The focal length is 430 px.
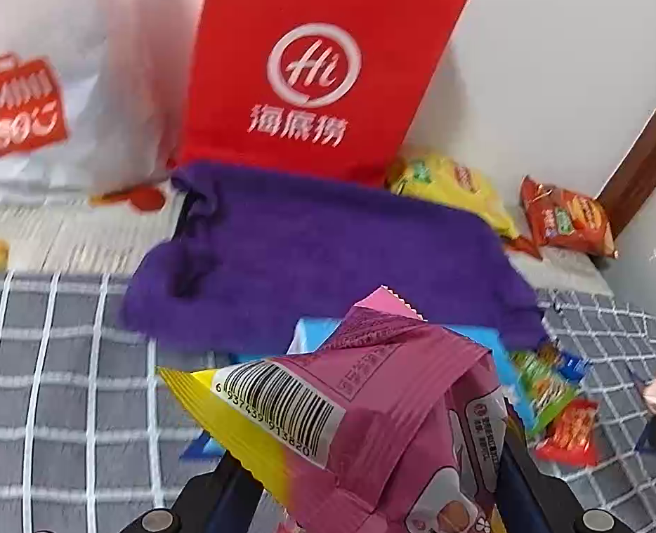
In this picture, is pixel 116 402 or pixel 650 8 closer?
pixel 116 402

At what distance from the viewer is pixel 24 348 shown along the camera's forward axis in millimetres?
248

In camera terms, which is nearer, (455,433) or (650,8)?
(455,433)

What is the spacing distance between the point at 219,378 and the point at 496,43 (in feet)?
1.776

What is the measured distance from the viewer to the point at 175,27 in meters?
0.404

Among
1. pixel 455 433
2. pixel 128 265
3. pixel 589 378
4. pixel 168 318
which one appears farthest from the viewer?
pixel 589 378

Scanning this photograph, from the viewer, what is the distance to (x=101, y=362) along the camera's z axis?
10.32 inches

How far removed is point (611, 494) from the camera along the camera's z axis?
275 millimetres

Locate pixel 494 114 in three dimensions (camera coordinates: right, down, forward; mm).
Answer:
(225, -220, 548)

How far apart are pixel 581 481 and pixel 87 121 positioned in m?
0.527

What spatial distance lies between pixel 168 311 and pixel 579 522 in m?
0.264

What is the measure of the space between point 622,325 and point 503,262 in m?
0.223

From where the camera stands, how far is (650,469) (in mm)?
300

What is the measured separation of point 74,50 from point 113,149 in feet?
0.367

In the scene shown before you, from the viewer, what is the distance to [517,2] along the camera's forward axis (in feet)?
1.402

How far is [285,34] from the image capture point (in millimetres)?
351

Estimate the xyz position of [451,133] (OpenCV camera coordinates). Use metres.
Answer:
(0.165, -0.188, 0.563)

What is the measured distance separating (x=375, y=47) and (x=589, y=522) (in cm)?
40.0

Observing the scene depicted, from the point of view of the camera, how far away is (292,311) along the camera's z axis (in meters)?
0.344

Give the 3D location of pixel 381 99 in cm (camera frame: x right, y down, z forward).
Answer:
(4.9, -16.7, 40.5)

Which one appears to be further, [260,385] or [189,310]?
[189,310]

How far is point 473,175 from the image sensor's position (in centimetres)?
56.5

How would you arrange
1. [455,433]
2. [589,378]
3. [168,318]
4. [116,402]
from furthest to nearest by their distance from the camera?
[589,378] → [168,318] → [116,402] → [455,433]
